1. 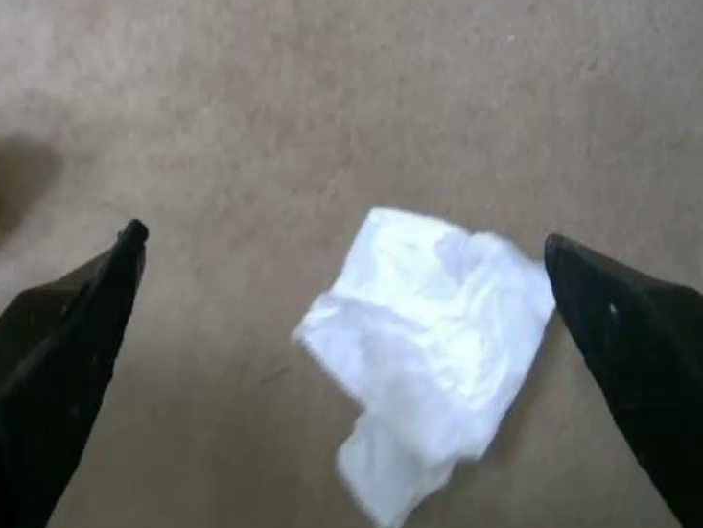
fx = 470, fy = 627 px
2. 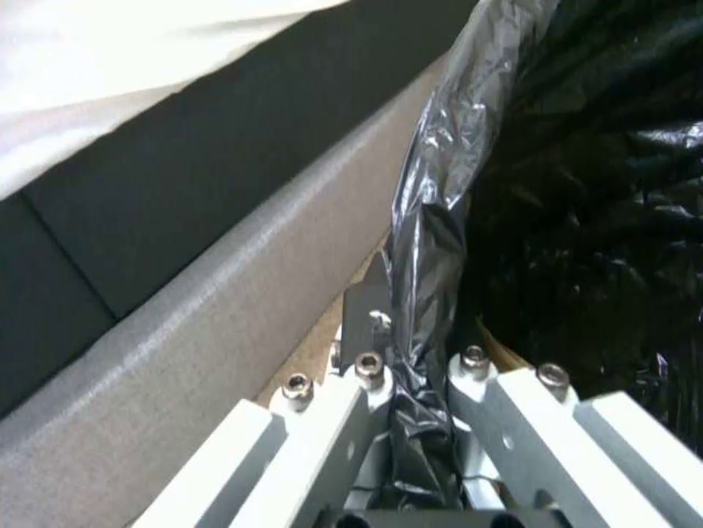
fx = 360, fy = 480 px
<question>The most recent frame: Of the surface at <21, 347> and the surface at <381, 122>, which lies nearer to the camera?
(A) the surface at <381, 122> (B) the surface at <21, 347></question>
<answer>B</answer>
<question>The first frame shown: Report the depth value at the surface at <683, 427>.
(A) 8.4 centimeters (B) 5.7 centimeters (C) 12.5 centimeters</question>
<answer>A</answer>
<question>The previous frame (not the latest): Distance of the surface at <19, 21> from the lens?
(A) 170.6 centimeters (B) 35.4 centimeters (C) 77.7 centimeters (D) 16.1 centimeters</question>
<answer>B</answer>
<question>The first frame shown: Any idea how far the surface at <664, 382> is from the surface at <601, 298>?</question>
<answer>1.9 centimeters</answer>
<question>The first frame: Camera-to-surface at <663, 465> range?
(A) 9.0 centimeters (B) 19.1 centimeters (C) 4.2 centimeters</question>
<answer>A</answer>
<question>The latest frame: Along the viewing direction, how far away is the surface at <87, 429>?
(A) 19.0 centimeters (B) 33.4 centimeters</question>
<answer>B</answer>
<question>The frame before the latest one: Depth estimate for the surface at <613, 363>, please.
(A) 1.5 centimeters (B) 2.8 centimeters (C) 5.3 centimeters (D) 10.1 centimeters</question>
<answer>D</answer>
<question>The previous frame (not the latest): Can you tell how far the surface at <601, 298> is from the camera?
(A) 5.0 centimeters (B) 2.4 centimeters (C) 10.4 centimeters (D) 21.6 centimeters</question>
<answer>C</answer>
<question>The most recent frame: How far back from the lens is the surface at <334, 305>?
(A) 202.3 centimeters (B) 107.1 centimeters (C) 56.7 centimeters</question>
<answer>C</answer>
